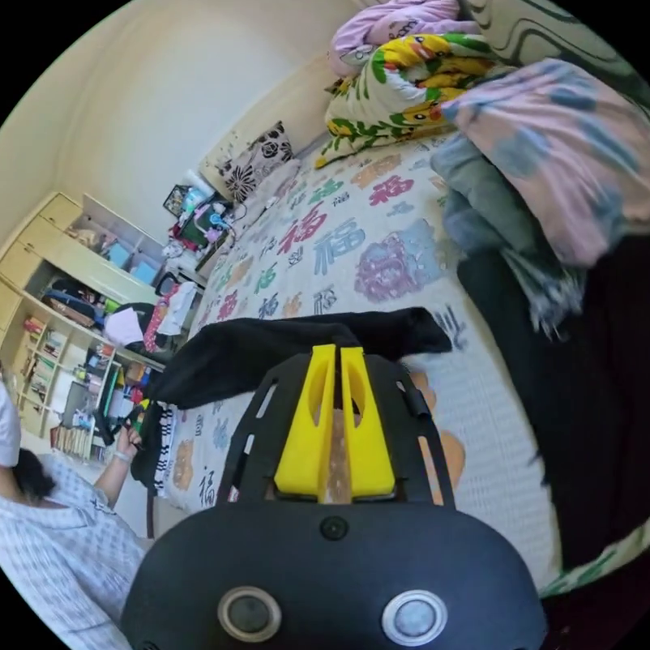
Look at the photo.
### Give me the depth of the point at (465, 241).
That's 25.6 centimetres.

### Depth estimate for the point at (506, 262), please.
It's 21.9 centimetres away.

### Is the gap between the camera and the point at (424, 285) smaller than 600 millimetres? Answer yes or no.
Yes

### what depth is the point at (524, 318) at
I'd say 18.3 centimetres.

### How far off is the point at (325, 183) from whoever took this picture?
It's 83.6 centimetres away.

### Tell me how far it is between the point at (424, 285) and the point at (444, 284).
Best guess: 3.0 centimetres.

